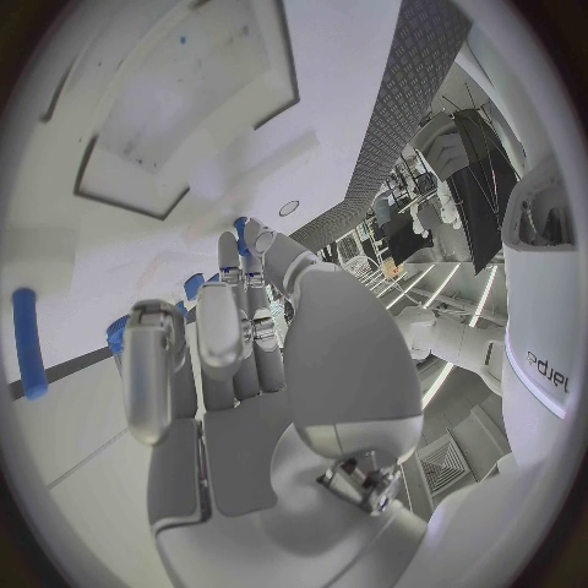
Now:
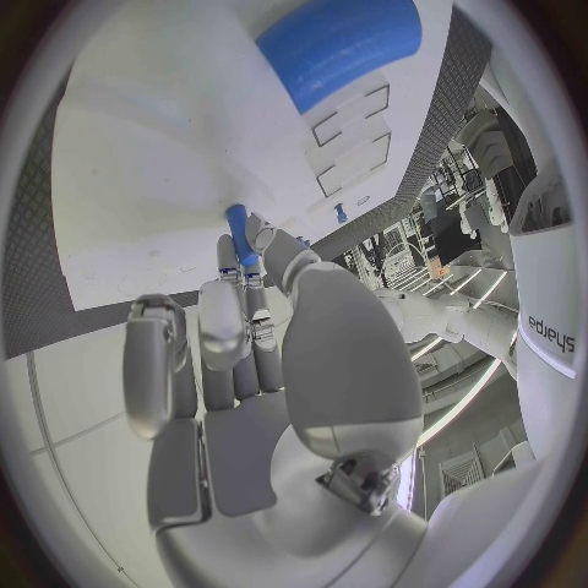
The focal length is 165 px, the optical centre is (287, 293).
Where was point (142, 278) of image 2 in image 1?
[43, 352]
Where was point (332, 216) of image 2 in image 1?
hidden
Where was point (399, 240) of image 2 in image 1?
[354, 245]
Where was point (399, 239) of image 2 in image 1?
[354, 244]
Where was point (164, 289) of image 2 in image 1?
[75, 352]
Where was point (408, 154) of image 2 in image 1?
[356, 155]
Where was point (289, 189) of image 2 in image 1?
[163, 231]
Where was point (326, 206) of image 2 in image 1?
hidden
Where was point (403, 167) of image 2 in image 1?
[350, 173]
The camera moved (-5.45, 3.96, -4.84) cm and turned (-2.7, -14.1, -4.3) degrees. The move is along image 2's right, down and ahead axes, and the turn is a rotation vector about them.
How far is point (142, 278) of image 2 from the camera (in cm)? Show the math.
Same point in image 1: (43, 352)
Lens distortion: too large to triangulate
Estimated depth ~ 15.2 cm
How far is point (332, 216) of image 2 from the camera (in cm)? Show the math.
Same point in image 1: hidden, so can't triangulate
Estimated depth ~ 24.6 cm
